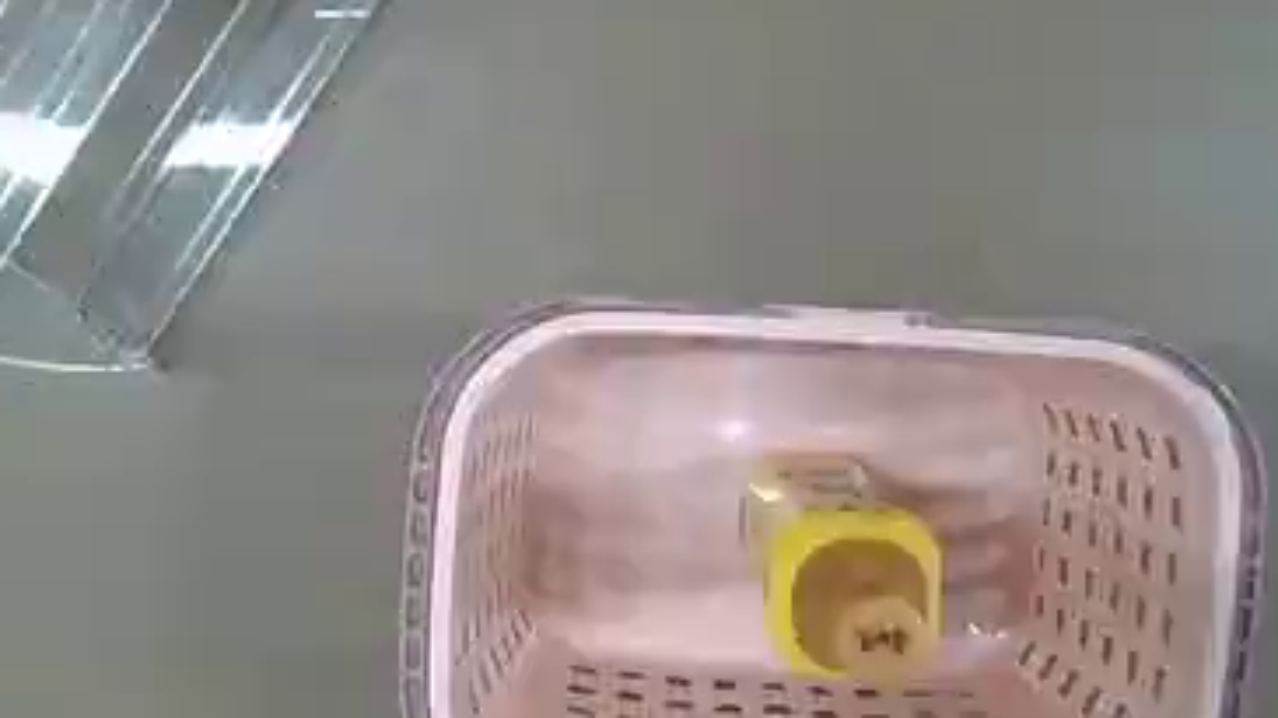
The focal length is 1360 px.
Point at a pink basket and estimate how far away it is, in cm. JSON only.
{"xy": [600, 691], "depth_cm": 61.6}
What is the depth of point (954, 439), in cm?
64.3
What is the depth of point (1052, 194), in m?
0.640
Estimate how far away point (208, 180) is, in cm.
64.5
